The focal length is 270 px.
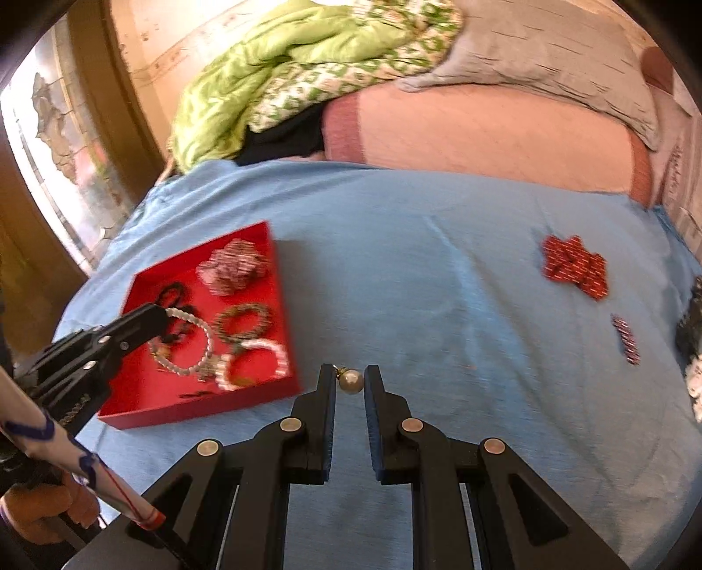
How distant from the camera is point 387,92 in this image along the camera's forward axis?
413 mm

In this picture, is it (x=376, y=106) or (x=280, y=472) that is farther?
(x=376, y=106)

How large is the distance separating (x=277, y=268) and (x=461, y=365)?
9.35 inches

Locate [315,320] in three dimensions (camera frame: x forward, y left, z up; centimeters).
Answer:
(26.5, 3.0, -1.8)

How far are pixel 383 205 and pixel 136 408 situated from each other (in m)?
0.426

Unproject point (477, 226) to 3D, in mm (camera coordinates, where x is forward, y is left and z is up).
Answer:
(318, -175, 101)

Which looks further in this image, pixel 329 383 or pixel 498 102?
pixel 498 102

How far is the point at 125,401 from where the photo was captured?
0.722 ft

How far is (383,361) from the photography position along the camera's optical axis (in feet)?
0.733

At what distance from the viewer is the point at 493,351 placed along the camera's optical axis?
0.679 feet

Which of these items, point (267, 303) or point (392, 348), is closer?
point (392, 348)

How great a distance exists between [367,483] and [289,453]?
128 millimetres

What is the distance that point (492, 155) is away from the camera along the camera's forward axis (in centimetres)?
40.8

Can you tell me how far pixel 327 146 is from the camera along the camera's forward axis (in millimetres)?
556

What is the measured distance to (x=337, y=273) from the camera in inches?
11.88

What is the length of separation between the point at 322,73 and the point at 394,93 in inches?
6.26

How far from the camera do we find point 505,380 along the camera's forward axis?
18.7 cm

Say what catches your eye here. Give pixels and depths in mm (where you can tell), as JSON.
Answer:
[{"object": "grey pillow", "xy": [548, 48]}, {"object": "pearl pendant", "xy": [351, 381], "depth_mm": 117}, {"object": "green quilt", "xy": [273, 74]}, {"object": "white bead bracelet", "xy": [193, 346]}, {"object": "pink blanket", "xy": [481, 130], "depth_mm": 387}]
